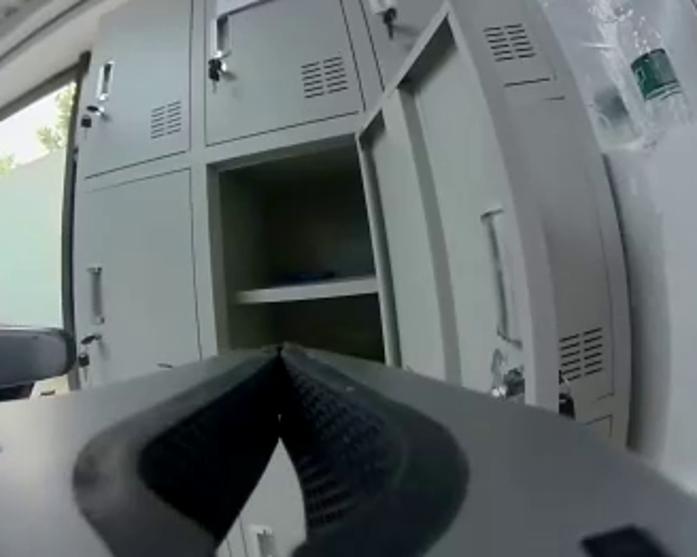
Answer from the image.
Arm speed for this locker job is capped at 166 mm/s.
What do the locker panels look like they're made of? Painted sheet metal
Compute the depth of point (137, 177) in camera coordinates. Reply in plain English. From the viewpoint of this photo, point (137, 177) is 464 mm away.
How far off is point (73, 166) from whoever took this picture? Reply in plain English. Point (73, 166) lies at roughly 1289 mm from the camera.
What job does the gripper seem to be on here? It looks to be working at the open locker, perhaps opening or closing its door or moving something in or out.
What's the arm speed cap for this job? The arm speed is capped at 166 mm/s.
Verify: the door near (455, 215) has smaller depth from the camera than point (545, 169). Yes.
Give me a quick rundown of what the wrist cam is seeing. The view is filled by a bank of light grey lockers with handles, keys and vent slots, and one compartment in the middle is open with a shelf inside. Dark gripper fingers point in from the bottom of the frame. There's a bright window on the left and a clear bottle with a green label at the upper right.
